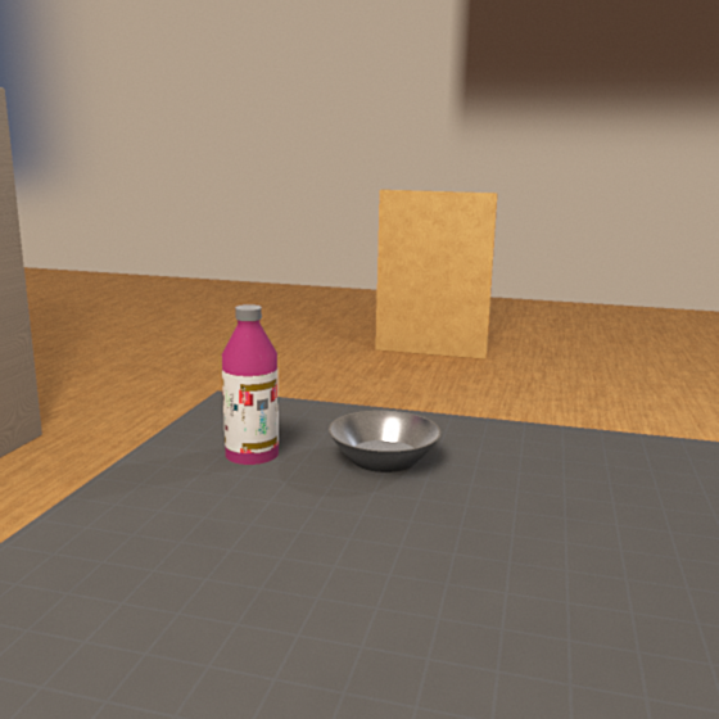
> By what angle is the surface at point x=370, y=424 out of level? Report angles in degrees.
about 54°
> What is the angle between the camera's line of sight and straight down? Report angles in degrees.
about 74°
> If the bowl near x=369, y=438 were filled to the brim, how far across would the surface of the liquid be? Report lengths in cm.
about 13.1 cm
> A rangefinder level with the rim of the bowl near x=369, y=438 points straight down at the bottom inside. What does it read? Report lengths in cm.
about 3.2 cm
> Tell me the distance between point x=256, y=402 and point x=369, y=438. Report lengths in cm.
about 16.4 cm
